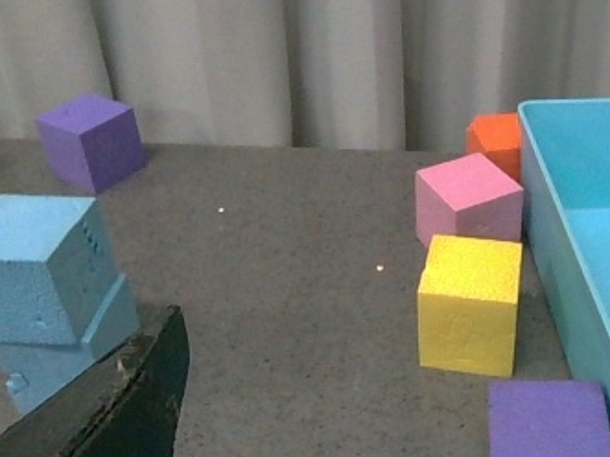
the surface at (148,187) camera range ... 677 mm
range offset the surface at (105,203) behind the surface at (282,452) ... 232 mm
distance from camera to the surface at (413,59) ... 687 mm
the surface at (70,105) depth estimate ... 685 mm
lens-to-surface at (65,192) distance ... 680 mm
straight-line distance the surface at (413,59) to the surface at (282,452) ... 402 mm
